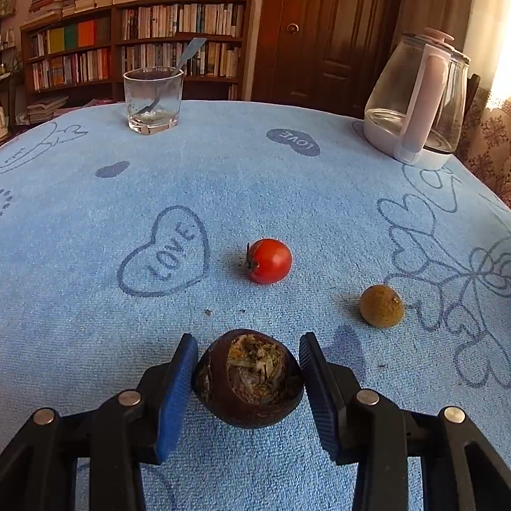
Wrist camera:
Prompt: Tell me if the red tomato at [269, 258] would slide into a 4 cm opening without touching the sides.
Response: yes

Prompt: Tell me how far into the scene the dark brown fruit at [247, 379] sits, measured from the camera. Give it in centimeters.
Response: 9.8 cm

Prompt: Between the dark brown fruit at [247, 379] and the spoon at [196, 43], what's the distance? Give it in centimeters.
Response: 32.1 cm

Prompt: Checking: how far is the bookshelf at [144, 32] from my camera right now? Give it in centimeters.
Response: 131.7 cm

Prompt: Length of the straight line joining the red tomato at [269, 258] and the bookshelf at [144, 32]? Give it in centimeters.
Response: 190.9 cm

